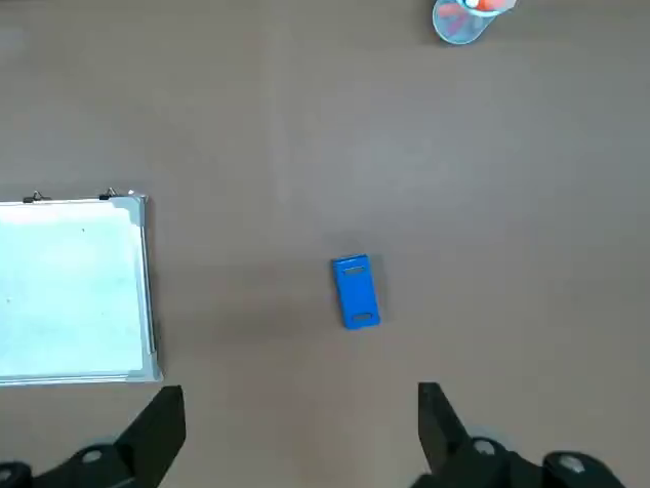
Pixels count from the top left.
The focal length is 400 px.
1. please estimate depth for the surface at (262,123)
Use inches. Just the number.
23.9
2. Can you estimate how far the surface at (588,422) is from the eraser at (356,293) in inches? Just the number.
17.7
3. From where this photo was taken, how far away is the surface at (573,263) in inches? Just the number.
24.5
